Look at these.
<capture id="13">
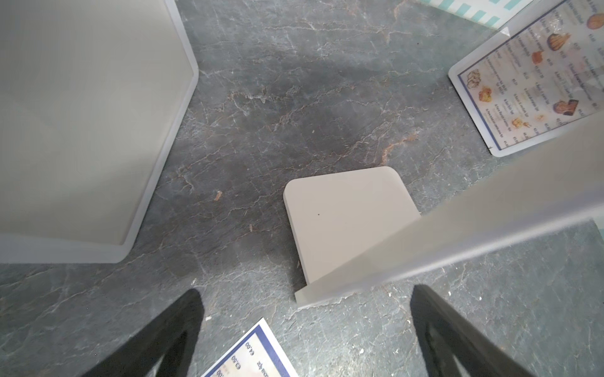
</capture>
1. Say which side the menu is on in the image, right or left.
right
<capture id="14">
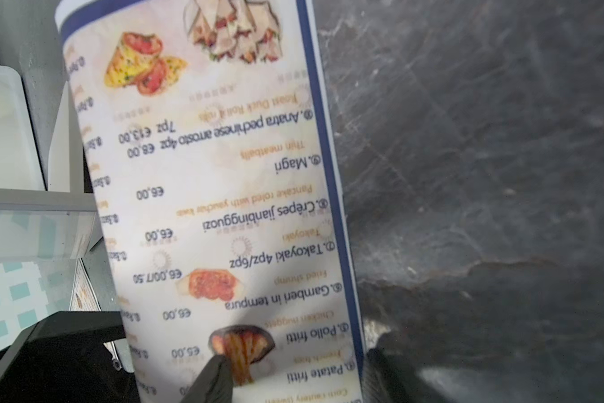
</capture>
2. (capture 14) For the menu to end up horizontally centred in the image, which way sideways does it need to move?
right
